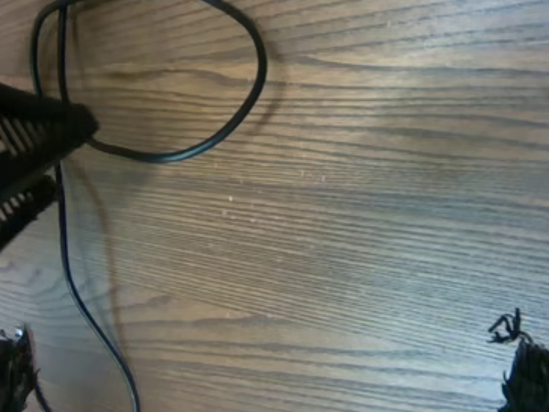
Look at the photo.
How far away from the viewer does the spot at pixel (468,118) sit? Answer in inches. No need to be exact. Close to 9 in.
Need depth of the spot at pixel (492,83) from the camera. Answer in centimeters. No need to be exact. 22 cm.
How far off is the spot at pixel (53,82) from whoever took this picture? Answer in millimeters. Approximately 352 mm.
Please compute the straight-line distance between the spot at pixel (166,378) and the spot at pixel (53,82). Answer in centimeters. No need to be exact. Around 24 cm.
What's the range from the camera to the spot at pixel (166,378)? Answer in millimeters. I'd estimate 386 mm.
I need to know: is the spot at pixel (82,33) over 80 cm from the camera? no
